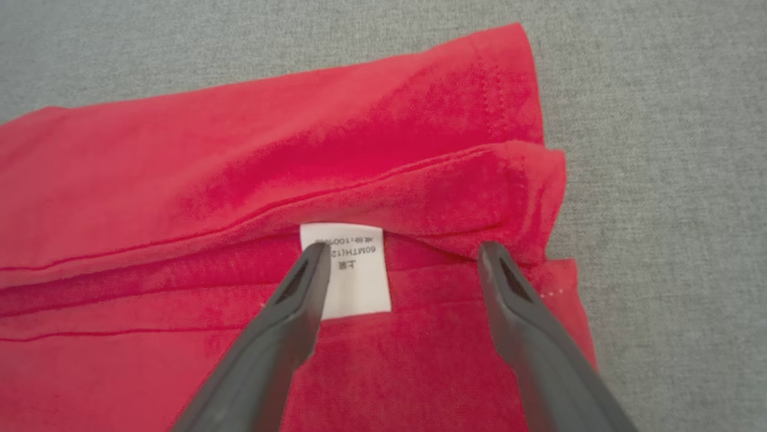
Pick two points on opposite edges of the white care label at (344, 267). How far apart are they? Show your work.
Physical size ≈ 2.8 cm
Opposite edges: (340, 223), (350, 315)
Size in pixels = √((350 − 340)² + (315 − 223)²) = 93 px
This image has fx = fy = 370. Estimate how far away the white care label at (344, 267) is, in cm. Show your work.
Depth = focal length × physical size / size in pixels = 370 × 2.8 / 93 = 11.1 cm
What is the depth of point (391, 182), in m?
0.108
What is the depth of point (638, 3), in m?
0.144
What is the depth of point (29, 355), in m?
0.120
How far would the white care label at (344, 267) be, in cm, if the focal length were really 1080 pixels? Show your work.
Depth = focal length × physical size / size in pixels = 1080 × 2.8 / 93 = 32.5 cm
